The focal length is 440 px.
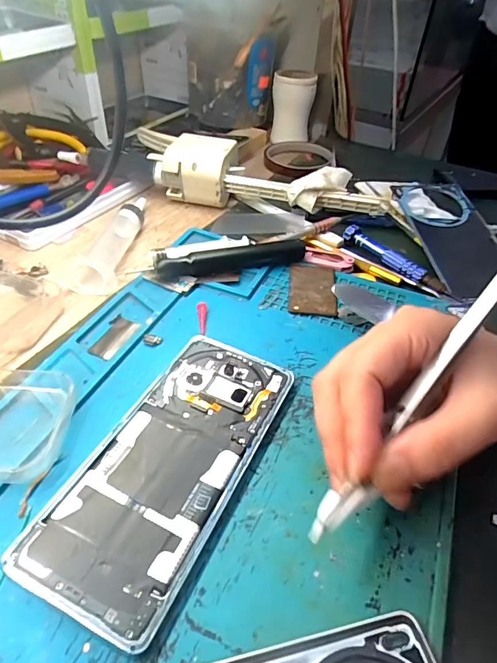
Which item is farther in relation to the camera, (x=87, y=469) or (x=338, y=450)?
(x=87, y=469)

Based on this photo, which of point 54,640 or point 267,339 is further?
point 267,339

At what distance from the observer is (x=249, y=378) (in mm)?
267

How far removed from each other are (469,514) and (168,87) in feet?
2.144

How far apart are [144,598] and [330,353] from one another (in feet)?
0.597

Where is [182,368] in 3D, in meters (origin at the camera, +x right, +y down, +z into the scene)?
(-0.041, 0.023, 0.270)

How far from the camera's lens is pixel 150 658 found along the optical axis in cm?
17.0

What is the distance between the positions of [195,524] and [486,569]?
5.39 inches

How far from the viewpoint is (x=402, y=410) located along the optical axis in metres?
0.192

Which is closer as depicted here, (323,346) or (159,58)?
(323,346)

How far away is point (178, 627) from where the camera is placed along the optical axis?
17.8 cm

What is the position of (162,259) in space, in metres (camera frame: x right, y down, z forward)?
(-0.066, -0.055, 0.339)

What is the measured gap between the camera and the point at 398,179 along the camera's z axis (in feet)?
1.594

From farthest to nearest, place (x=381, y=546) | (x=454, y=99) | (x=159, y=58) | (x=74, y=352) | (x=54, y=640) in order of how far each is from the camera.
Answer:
(x=454, y=99), (x=159, y=58), (x=74, y=352), (x=381, y=546), (x=54, y=640)

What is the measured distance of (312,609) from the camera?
18.4 cm

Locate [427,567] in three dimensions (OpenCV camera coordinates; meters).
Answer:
(0.081, 0.107, 0.199)

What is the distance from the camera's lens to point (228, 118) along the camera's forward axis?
561 millimetres

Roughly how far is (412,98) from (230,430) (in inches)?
43.60

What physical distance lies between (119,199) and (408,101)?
91.3cm

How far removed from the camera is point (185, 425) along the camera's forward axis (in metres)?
0.241

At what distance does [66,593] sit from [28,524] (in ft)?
0.125

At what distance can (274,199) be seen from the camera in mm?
429

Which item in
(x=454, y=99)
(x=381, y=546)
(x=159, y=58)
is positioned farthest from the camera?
(x=454, y=99)
